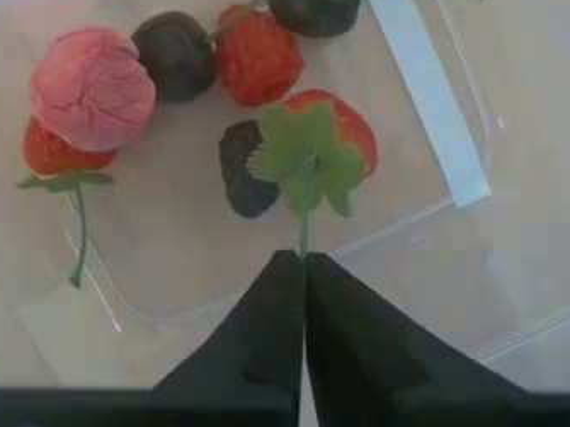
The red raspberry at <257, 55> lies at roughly 6 inches from the camera.
